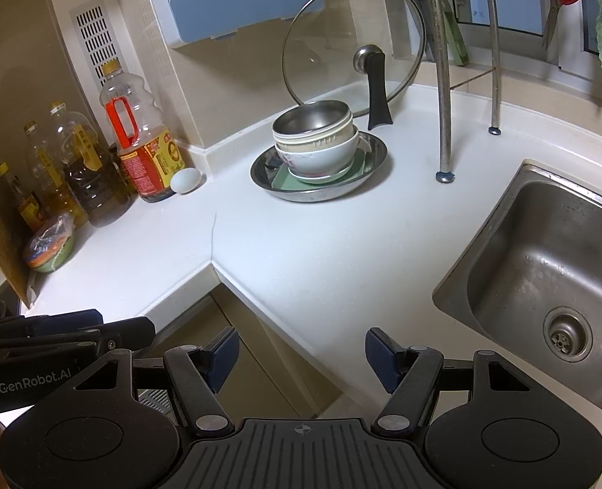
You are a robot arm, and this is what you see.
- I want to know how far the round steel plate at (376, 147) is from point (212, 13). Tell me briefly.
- Going straight from the round steel plate at (376, 147) to point (212, 13) covers 33.9 cm.
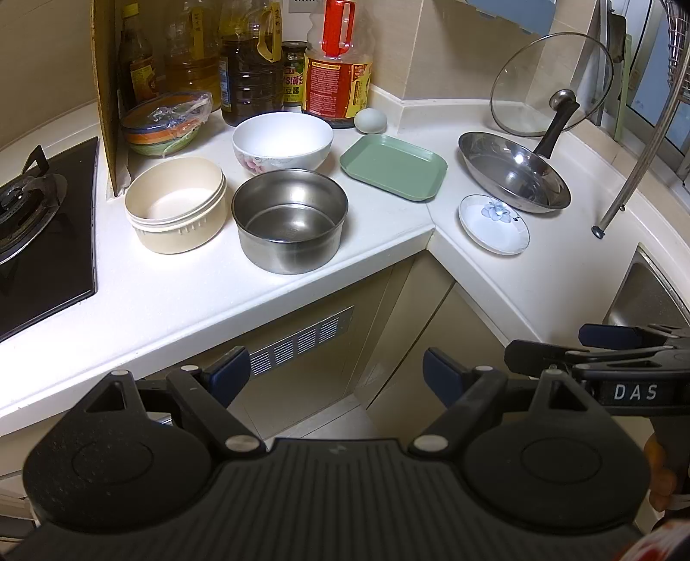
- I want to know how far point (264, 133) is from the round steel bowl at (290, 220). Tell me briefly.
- Going straight from point (264, 133) to the round steel bowl at (290, 220) covers 13.8 cm.
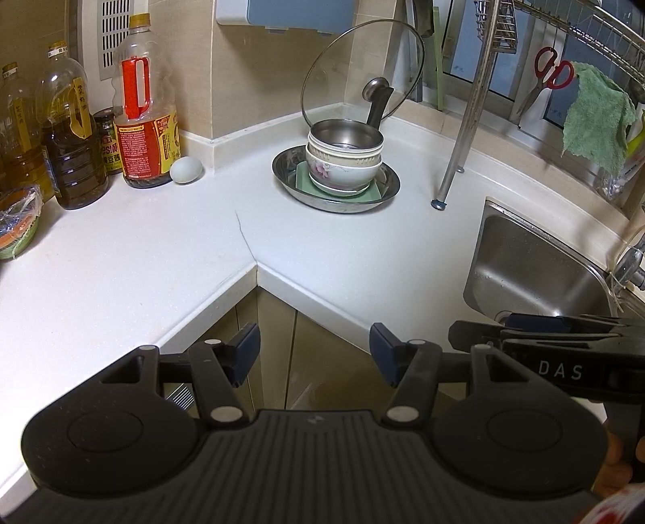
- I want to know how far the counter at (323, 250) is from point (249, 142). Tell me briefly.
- Going straight from the counter at (323, 250) to point (249, 142) covers 29.0 cm.
